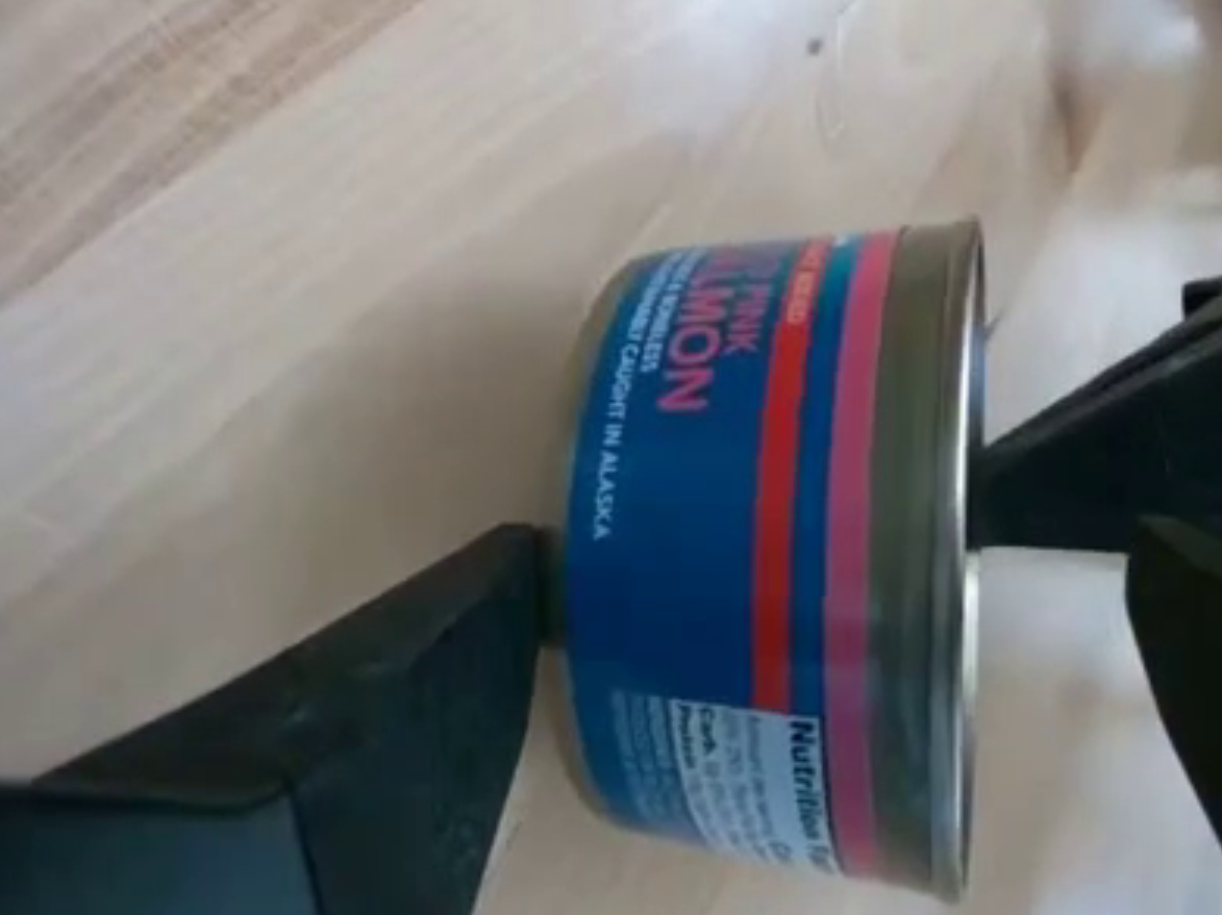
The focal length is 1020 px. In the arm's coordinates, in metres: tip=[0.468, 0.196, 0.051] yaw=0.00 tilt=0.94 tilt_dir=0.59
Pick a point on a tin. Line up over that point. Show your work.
Tin: at (764, 563)
Where the gripper would land: (826, 581)
Error right in the picture ~ -0.011 m
Error up in the picture ~ 0.002 m
Picture right, in the arm's axes = (cos(yaw), sin(yaw)) = (cos(0.00), sin(0.00)) = (1.000, 0.000)
Picture up, in the arm's axes = (-sin(yaw), cos(yaw)) = (0.000, 1.000)
Move = error right * picture right + error up * picture up = -0.011 * (1.000, 0.000) + 0.002 * (0.000, 1.000) = (-0.011, 0.002) m
New position = tip + move = (0.468, 0.196) + (-0.011, 0.002) = (0.457, 0.198) m
Distance to move = sqrt((-0.011)**2 + 0.002**2) = 0.011 m
Lined up to begin with (within 0.02 m)? 0.011 < 0.02, so yes
